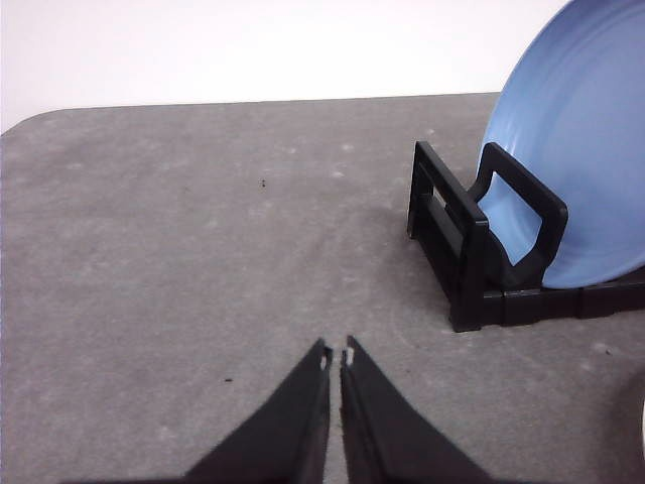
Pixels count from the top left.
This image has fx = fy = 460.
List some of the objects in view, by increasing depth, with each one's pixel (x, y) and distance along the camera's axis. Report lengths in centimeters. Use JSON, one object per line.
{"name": "black dish rack", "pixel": [473, 269], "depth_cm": 26.5}
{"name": "light blue plate", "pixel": [571, 110], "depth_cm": 33.1}

